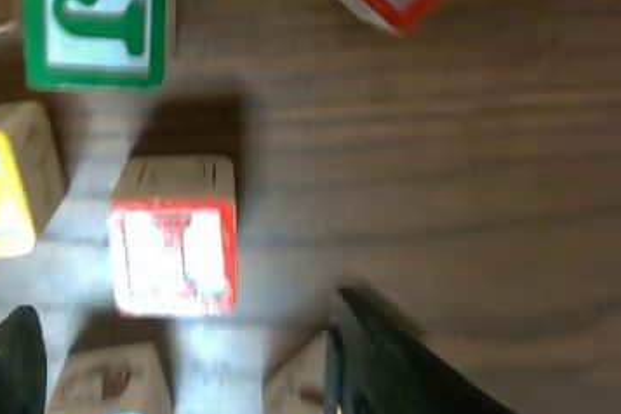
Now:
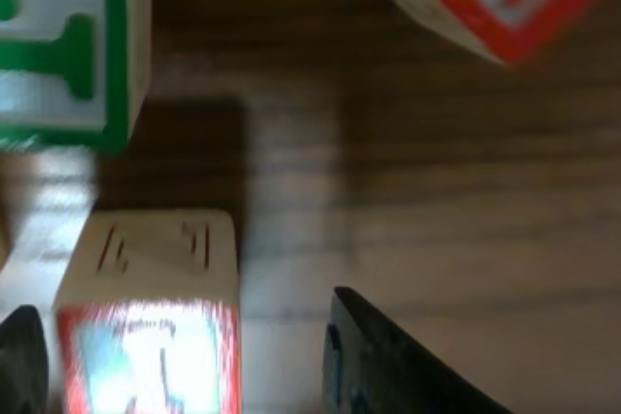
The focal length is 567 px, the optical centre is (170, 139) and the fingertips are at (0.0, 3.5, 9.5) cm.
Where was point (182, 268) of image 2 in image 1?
[196, 183]
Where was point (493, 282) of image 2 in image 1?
[421, 214]
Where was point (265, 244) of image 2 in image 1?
[256, 184]
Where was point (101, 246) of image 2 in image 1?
[139, 172]
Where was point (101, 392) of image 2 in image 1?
[138, 273]
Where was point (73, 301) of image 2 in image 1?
[121, 204]
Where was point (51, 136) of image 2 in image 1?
[113, 81]
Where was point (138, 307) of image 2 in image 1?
[164, 207]
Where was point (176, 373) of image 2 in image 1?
[191, 256]
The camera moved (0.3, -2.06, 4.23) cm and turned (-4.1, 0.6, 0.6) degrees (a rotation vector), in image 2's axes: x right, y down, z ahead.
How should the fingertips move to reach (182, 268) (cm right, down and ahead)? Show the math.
Same point in image 1: (196, 183)
Lens distortion: small
Without the rotation = (196, 183) rotated by (4.1, -0.6, -0.6) degrees = (190, 142)
Disparity in y = 142 - 268 = -126 px
Pixels from centre = 142 - 139 = 3 px
Depth = (focal length × move down - pixels from centre × move ahead) / disparity = (567 × (-2.06) - 3 × 4.23) / (-126) = (-1168.02 - 12.69) / (-126) = -1180.71 / (-126) = 9.4 cm
Right of the camera = (x - centre x) × depth / focal length = (182 - 170) × 9.4 / 567 = 0.2 cm
Down from the camera = (y - centre y) × depth / focal length = (268 - 139) × 9.4 / 567 = 2.1 cm
From the fingertips = (right, down, depth) - fingertips = (0.2, 2.1, 9.4) - (0.0, 3.5, 9.5) = (0.2, -1.4, -0.1) cm
Between the fingers? maybe
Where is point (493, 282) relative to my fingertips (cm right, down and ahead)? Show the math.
Same point in image 1: (421, 214)
Lens distortion: small
Without the rotation = (421, 214) rotated by (4.1, -0.6, -0.6) degrees = (413, 170)
Disparity in y = 170 - 282 = -112 px
Pixels from centre = 170 - 139 = 31 px
Depth = (focal length × move down - pixels from centre × move ahead) / disparity = (567 × (-2.06) - 31 × 4.23) / (-112) = (-1168.02 - 131.13) / (-112) = -1299.15 / (-112) = 11.6 cm
Right of the camera = (x - centre x) × depth / focal length = (493 - 170) × 11.6 / 567 = 6.6 cm
Down from the camera = (y - centre y) × depth / focal length = (282 - 139) × 11.6 / 567 = 2.9 cm
From the fingertips = (right, down, depth) - fingertips = (6.6, 2.9, 11.6) - (0.0, 3.5, 9.5) = (6.6, -0.6, 2.1) cm
Between the fingers? no
